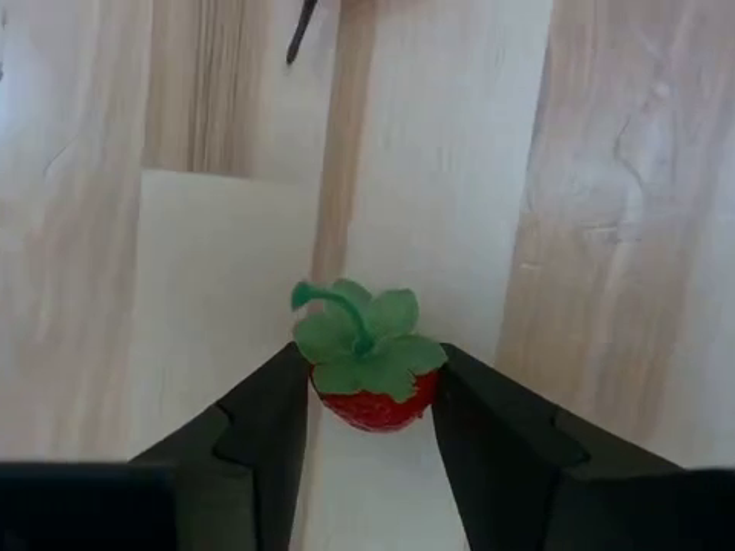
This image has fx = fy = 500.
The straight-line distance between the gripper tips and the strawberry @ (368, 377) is 1.2 centimetres.
